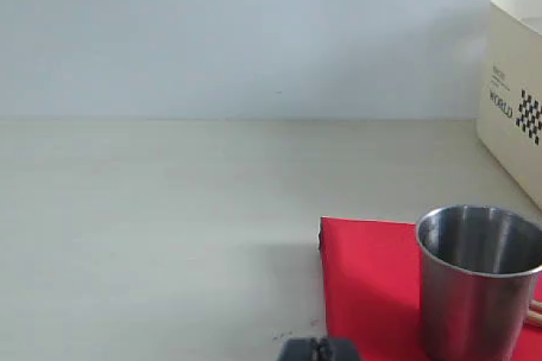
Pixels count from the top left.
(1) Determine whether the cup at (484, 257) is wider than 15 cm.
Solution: No
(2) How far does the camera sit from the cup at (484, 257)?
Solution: 35.8 cm
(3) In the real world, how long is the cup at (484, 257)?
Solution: 9.8 cm
